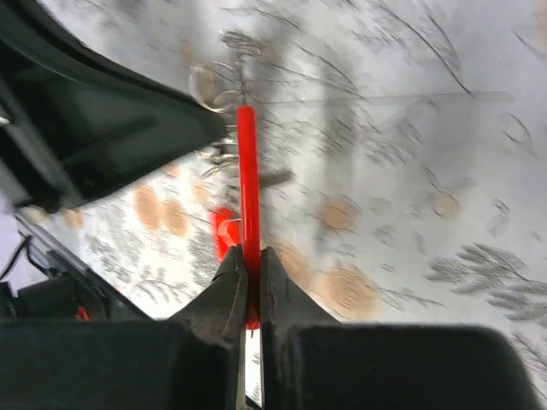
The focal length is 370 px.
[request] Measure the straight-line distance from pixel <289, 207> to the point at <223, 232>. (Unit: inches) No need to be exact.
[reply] approximately 2 inches
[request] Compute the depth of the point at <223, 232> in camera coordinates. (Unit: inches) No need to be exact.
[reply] approximately 9 inches
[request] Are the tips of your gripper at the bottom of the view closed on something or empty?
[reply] They are closed on a thin red object.
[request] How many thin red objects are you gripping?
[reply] You can see one thin red object in my grip.
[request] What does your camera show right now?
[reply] A black gripper holds a thin red object above a pale surface patterned with grey leaves and tan flowers, with some metal pieces and another red item lying behind it.
